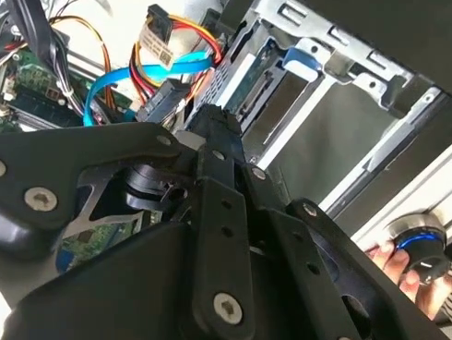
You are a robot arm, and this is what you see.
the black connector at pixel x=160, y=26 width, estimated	0.012 m
